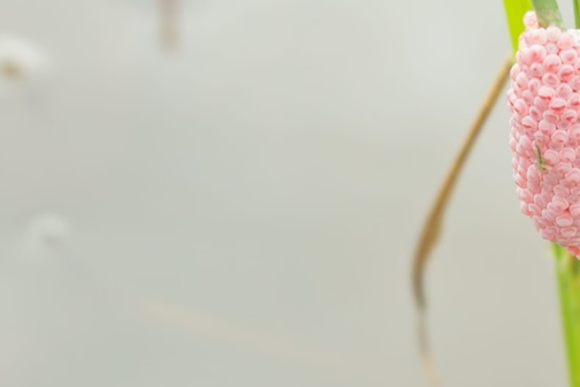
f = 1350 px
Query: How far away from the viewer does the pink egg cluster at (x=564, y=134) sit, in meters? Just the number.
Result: 0.200
